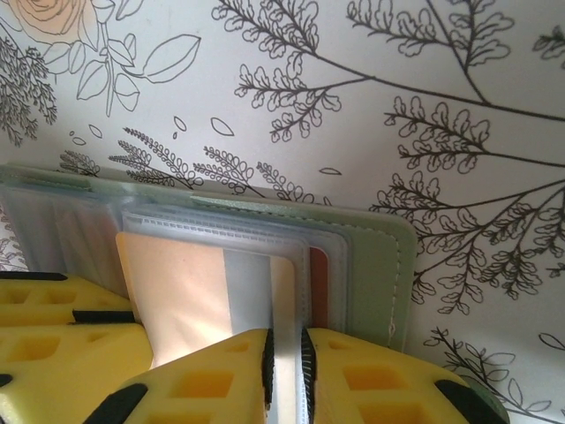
From the viewpoint of this shot, is the spot at pixel (x=402, y=154) under 0.028 metres away? Yes or no?
No.

For this image, determine the depth of the spot at pixel (x=319, y=104). Report lengths in m.
0.072 metres.

Looking at this photo, what's the depth of the tan plastic credit card @ (x=190, y=287) (m)?
0.100 metres.

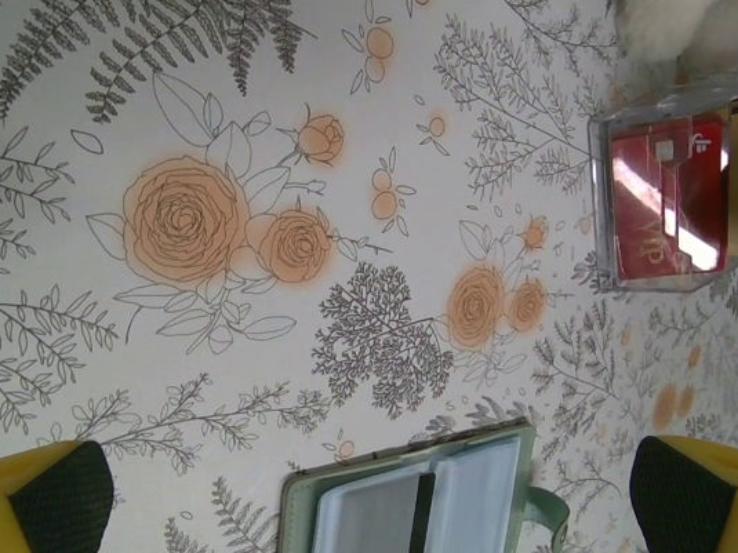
From the viewpoint of this shot, is the open card holder @ (x=472, y=521) under 0.51 metres away? Yes or no?
Yes.

For this image, determine the depth of the spot at pixel (x=610, y=309). Report lengths in m.
0.345 metres.

Looking at this photo, what's the depth of the spot at pixel (x=527, y=419) (m)?
0.307 metres.

